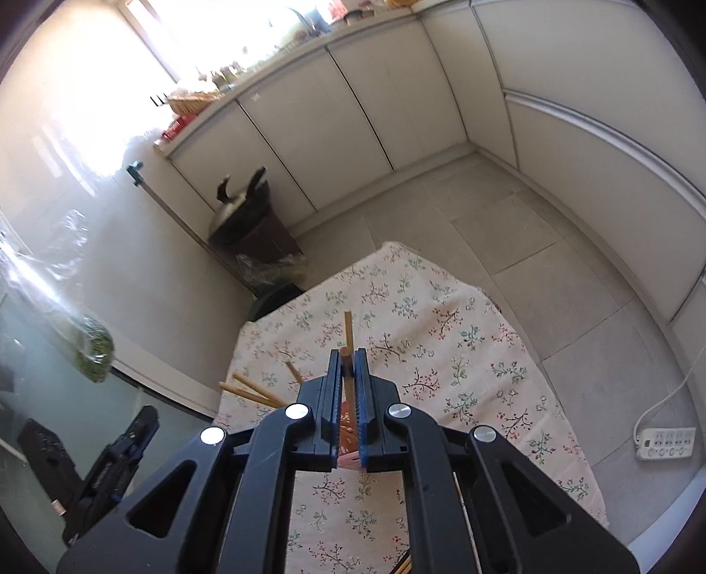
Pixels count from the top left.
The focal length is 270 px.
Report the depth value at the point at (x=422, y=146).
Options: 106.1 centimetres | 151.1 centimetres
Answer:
106.1 centimetres
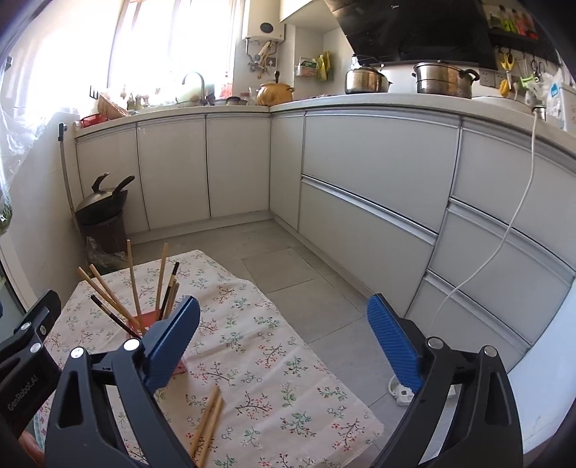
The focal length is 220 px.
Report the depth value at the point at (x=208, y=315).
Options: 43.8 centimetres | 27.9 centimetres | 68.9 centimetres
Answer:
43.8 centimetres
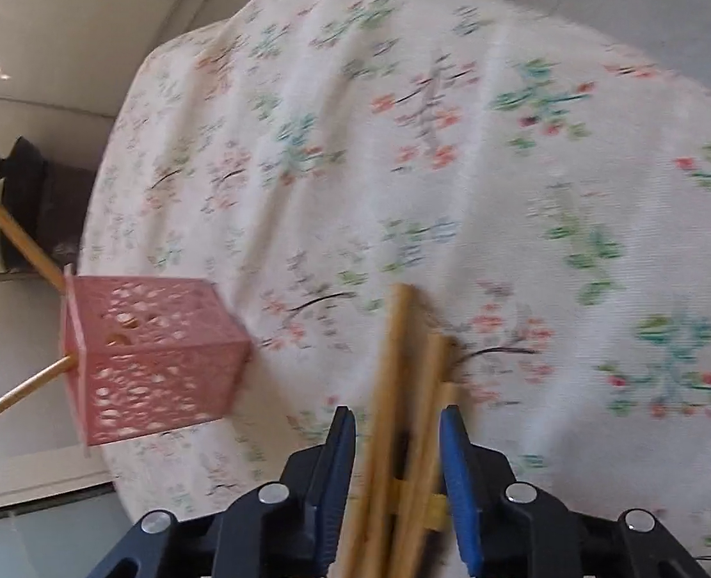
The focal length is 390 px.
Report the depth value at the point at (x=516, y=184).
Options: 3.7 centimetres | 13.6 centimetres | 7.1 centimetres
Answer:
13.6 centimetres
